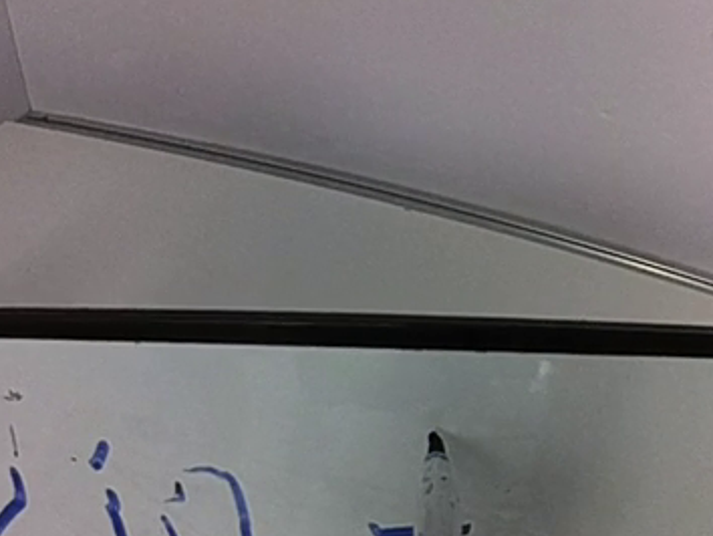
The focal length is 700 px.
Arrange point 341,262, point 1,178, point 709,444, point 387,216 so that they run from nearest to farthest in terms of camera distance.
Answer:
point 709,444, point 341,262, point 387,216, point 1,178

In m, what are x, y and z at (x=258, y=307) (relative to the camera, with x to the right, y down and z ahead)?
(-0.065, 0.025, 0.458)

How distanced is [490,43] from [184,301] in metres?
0.279

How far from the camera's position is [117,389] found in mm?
141

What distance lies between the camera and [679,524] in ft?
0.457

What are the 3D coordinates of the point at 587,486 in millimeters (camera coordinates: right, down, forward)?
(50, 47, 139)

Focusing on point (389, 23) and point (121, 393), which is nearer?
point (121, 393)

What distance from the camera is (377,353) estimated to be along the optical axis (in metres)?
0.135

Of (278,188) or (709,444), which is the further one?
(278,188)

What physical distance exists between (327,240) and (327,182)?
0.098m

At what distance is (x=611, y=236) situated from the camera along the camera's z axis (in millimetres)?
519

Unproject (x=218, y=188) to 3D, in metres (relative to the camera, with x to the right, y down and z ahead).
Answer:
(-0.116, -0.067, 0.575)

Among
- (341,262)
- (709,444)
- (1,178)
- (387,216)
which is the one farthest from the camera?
(1,178)

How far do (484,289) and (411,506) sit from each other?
1.083 ft

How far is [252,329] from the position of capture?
13.6 centimetres

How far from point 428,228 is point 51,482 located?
39.9 centimetres

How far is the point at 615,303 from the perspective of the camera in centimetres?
45.0

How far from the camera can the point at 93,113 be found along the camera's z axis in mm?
718

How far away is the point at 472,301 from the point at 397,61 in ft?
0.653

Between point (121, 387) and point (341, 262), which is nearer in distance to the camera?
point (121, 387)

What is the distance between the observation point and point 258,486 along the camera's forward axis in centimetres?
14.6

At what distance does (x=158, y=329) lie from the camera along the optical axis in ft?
0.449

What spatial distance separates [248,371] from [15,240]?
48.0 cm
